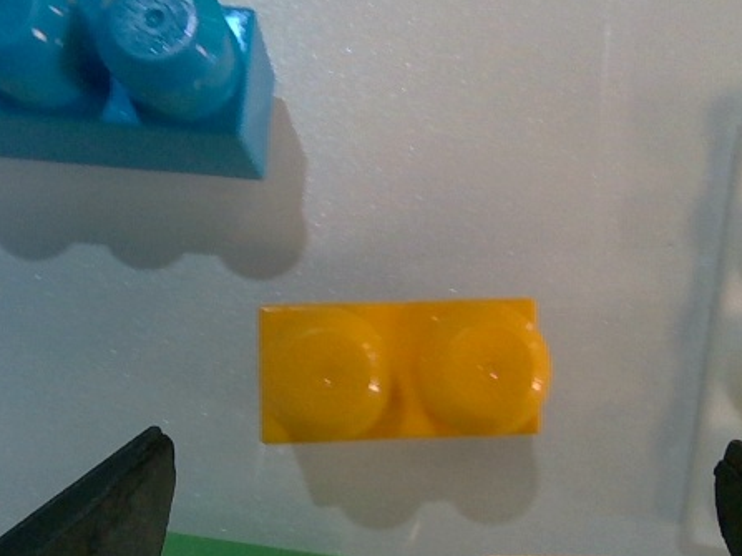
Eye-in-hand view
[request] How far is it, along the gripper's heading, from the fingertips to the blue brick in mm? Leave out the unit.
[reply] 68
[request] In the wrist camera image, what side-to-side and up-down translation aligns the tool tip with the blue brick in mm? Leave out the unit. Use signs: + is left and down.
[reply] (76, -48)
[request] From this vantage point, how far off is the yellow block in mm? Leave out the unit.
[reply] 142
